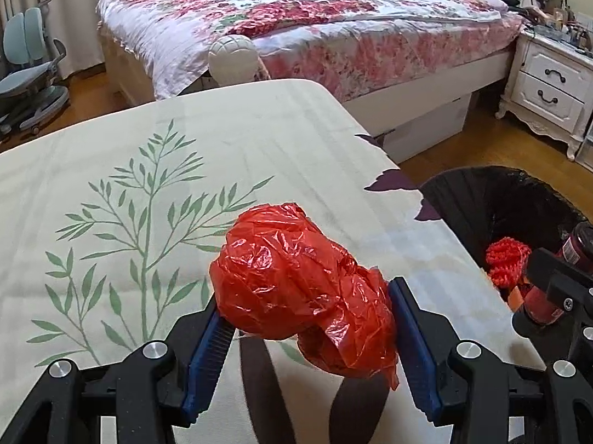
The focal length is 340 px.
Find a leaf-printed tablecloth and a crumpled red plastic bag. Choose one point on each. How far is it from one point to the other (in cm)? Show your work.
Leaf-printed tablecloth: at (92, 199), depth ≈ 23.3 cm
Crumpled red plastic bag: at (301, 290), depth ≈ 9.1 cm
Offset in the image plane ≈ 17.9 cm
Depth offset = 23.3 − 9.1 = 14.2 cm
Total distance = √(offset in the image plane² + depth offset²) = √(17.9² + 14.2²) = 22.8 cm
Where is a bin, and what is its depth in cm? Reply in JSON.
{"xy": [494, 199], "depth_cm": 40.3}
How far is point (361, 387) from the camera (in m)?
0.146
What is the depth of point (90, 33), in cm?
201.8
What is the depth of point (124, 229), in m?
0.212
